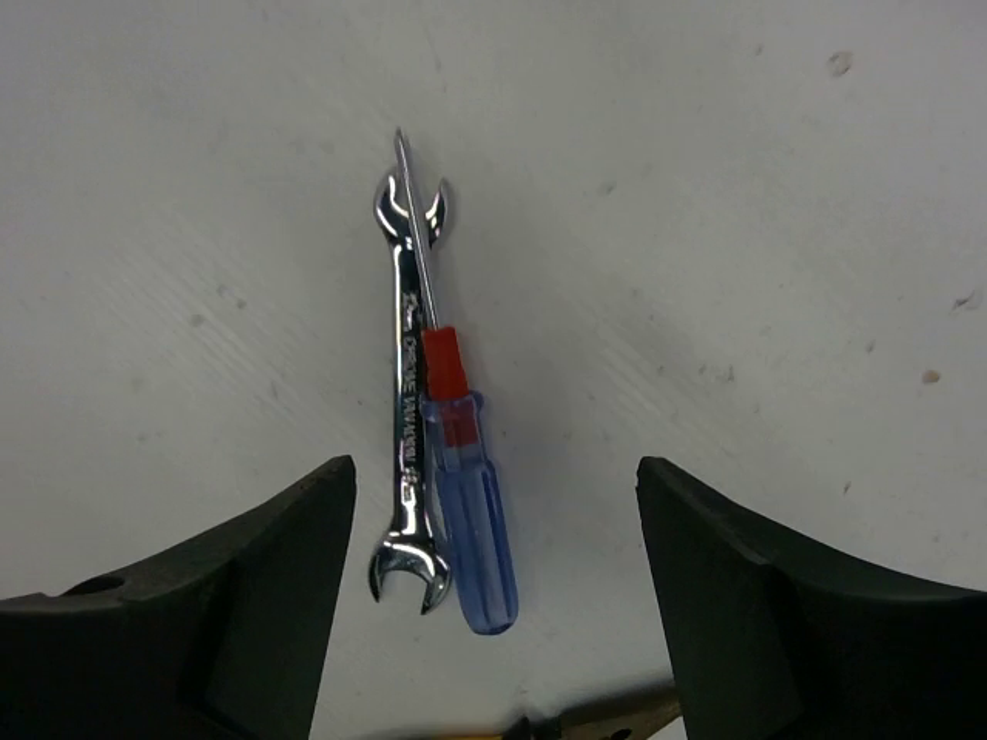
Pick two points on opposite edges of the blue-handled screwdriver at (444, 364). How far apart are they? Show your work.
Actual size: about 17.0 cm
Opposite edges: (401, 131), (495, 634)
Apparent size = sqrt((495 - 401)^2 + (634 - 131)^2) = 512 px
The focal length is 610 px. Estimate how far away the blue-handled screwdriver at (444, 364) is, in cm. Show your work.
Depth = focal length * actual size / apparent size = 610 * 17.0 / 512 = 20.3 cm
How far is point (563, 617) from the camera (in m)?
0.22
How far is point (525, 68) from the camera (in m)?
0.19
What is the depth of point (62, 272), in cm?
19.7
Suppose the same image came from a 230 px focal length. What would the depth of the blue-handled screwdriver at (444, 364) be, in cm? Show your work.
Depth = focal length * actual size / apparent size = 230 * 17.0 / 512 = 7.6 cm
